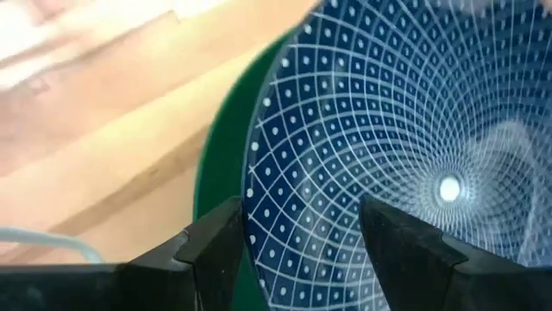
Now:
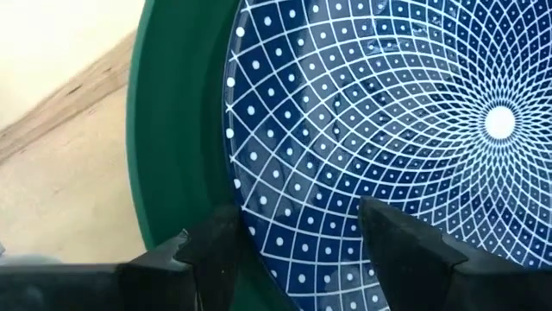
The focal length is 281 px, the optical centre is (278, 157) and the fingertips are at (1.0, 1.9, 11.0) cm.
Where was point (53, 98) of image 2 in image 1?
[140, 177]
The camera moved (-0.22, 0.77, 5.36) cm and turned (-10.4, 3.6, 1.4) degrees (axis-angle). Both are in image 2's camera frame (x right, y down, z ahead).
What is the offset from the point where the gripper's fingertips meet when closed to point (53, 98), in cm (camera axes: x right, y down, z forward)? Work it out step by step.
In image 1: (140, 177)
Lens distortion: small
Corrected for the turn = (140, 177) rotated by (10.4, -3.6, -1.4) degrees = (117, 129)
Disparity in x = 117 − 53 = 64 px
Pixels from centre = 117 − 278 = -161 px
Depth = (focal length × move right − pixels from centre × move ahead) / disparity = (281 × (-0.22) − (-161) × 5.36) / 64 = (-61.82 − (-862.96)) / 64 = 801.14 / 64 = 12.5 cm
Right of the camera ≈ -10.2 cm
Down from the camera ≈ -2.7 cm
Offset = (right, down, depth) − fingertips = (-10.2, -2.7, 12.5) − (1.0, 1.9, 11.0) = (-11.2, -4.6, 1.5) cm
Would closing now pinch that exact spot? no
